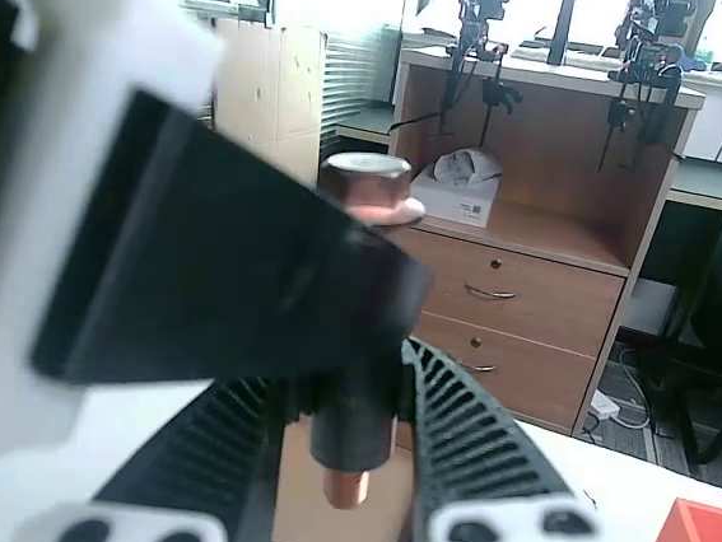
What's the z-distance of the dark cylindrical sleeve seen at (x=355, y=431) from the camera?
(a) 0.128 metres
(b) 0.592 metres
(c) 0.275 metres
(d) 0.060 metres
a
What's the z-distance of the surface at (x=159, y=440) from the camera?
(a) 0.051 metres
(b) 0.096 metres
b
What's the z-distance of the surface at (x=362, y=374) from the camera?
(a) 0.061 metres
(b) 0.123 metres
b
